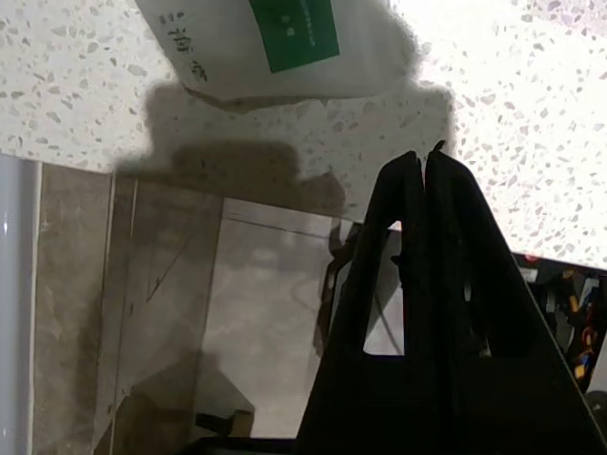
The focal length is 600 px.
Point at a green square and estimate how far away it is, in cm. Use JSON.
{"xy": [290, 9], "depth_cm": 20.1}
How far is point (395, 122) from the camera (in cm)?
24.2
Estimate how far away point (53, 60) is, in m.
0.228
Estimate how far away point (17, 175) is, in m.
0.490
